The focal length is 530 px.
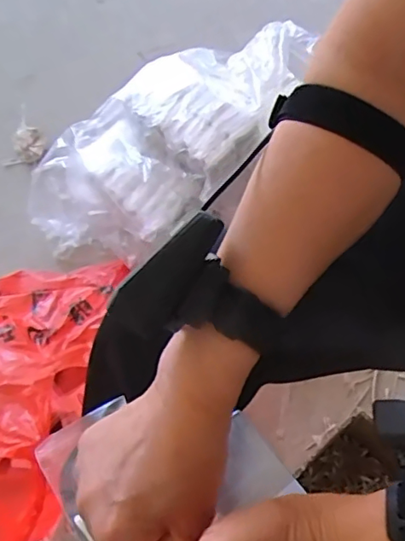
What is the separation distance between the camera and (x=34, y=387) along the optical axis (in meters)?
0.641

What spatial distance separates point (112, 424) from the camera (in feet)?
1.039

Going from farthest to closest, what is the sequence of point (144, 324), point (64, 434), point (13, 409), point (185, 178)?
point (185, 178) > point (13, 409) > point (64, 434) > point (144, 324)

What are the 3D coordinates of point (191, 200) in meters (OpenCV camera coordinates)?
(-0.016, -0.107, 0.802)

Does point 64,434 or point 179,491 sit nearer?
point 179,491

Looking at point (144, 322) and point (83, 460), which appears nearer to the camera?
point (144, 322)

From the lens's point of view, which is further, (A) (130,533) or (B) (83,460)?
(B) (83,460)

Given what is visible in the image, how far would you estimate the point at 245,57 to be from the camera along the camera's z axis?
2.821 feet

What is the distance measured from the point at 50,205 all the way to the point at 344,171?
73.2cm

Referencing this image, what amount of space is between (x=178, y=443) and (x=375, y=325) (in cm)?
16.8

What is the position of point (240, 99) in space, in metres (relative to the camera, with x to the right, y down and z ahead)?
(0.058, -0.257, 0.786)

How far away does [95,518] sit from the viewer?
281 millimetres

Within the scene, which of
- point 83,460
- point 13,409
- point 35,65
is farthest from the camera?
point 35,65

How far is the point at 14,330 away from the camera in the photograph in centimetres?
75.4

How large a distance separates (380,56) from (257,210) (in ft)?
0.319

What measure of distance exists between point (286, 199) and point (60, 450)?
229 millimetres

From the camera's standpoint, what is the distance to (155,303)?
27.5 centimetres

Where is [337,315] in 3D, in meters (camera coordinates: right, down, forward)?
(0.096, 0.032, 0.373)

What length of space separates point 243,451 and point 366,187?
0.626 ft

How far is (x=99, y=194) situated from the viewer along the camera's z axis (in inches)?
32.61

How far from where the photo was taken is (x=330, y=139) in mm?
264

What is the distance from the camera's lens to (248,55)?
2.813 ft

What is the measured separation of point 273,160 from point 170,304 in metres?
0.093
